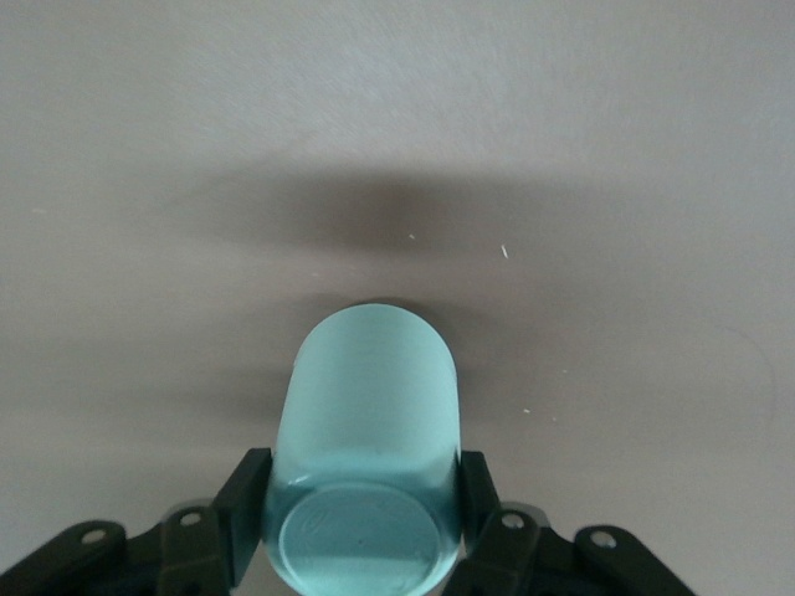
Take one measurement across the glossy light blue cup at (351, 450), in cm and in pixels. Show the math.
True size ≈ 5.6 cm
Opposite edges: (276, 450), (458, 450)
Size in the image = 458 − 276 = 182 px
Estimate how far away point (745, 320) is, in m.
0.22
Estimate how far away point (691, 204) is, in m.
0.20
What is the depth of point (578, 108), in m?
0.19
